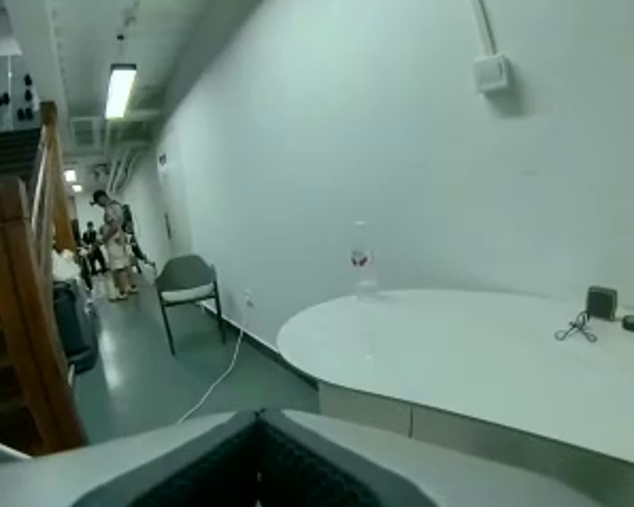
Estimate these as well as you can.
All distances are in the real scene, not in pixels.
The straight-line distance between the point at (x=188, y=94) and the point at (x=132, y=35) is 0.672 m.
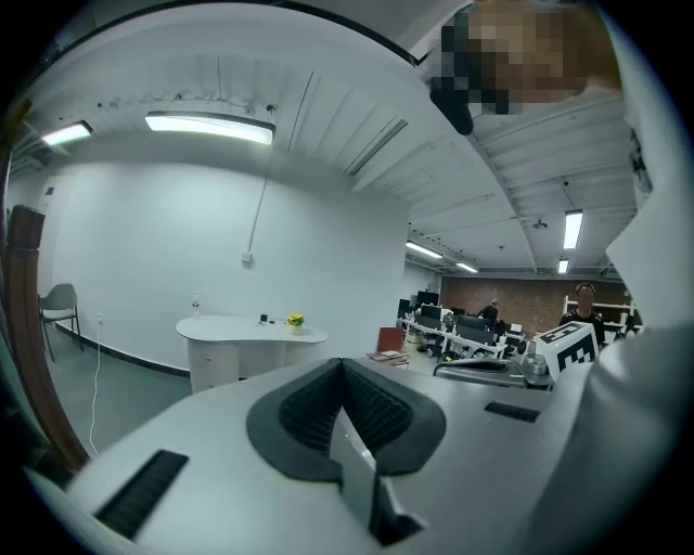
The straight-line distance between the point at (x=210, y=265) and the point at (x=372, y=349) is 2.010 m.
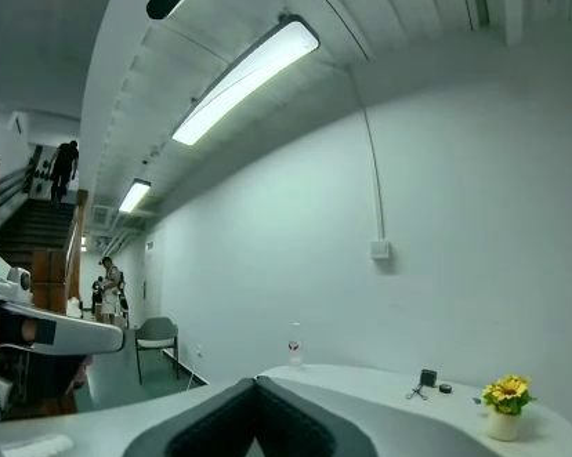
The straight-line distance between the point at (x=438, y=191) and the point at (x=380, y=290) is 0.608 m.
